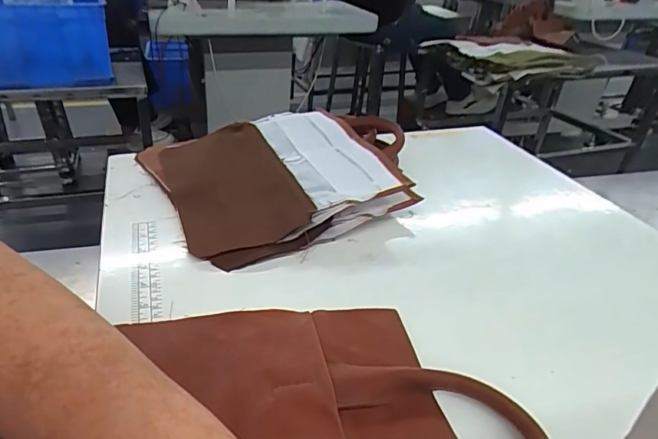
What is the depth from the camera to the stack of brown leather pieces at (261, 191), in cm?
53.5
